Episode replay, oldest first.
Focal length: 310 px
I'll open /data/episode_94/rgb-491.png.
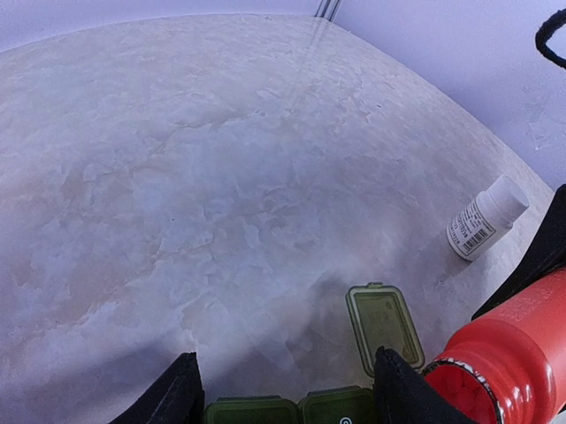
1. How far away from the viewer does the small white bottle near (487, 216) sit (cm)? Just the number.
17.1
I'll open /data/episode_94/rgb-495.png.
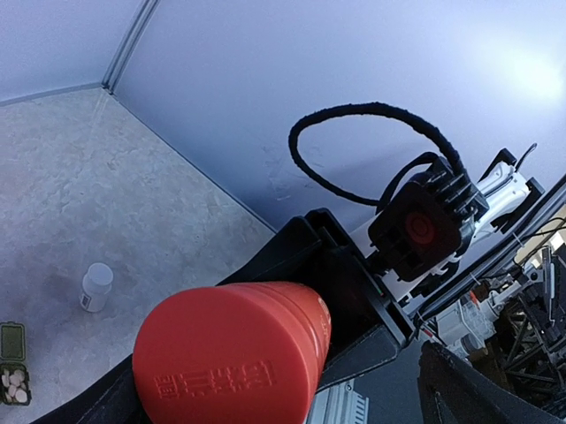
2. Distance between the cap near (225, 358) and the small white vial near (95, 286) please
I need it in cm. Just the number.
28.0
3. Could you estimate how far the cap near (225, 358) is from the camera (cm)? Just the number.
6.6
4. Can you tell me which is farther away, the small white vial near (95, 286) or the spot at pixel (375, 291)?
small white vial near (95, 286)
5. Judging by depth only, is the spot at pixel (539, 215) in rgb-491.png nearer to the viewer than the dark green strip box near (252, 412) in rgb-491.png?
no
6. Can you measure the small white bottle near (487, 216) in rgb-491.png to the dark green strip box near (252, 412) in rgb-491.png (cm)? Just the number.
17.6
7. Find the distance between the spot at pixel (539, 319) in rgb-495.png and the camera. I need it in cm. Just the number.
282.2
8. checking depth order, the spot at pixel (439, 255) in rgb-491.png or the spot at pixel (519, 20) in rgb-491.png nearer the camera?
spot at pixel (439, 255) in rgb-491.png
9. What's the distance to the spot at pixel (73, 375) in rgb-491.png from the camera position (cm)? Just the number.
8.3
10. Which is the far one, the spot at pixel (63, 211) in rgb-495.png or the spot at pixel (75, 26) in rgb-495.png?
spot at pixel (75, 26) in rgb-495.png
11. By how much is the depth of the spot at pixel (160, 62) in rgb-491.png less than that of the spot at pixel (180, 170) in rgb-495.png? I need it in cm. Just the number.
37.3
